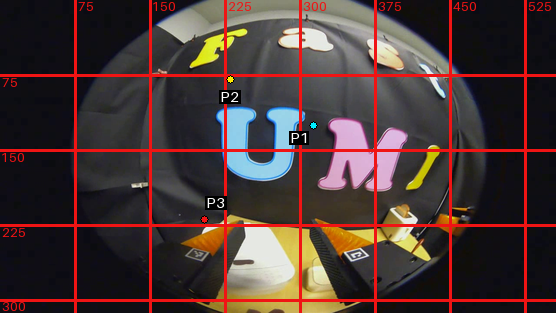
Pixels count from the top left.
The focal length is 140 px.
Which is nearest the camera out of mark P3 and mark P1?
mark P1

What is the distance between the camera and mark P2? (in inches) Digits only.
17.9

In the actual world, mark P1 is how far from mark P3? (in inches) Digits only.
32.6

